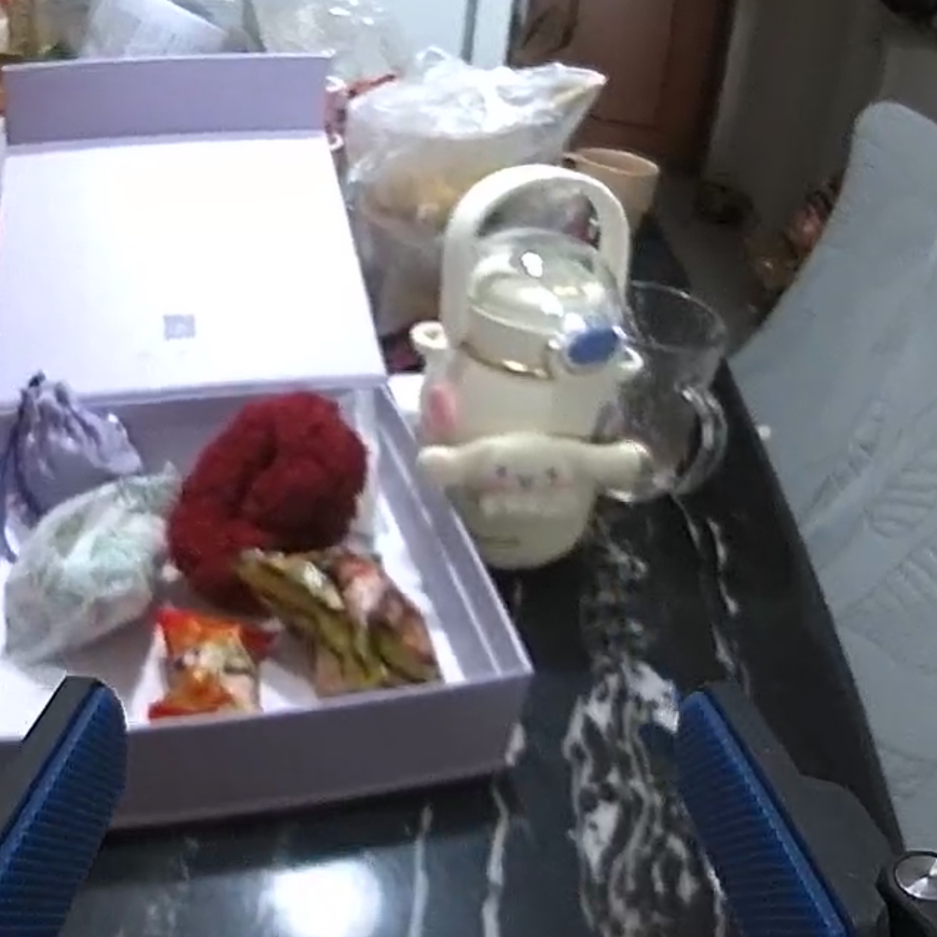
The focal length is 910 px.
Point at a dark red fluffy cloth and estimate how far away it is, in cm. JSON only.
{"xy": [276, 484], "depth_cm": 39.9}
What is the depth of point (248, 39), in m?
0.706
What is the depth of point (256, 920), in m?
0.293
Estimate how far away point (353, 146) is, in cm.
60.6
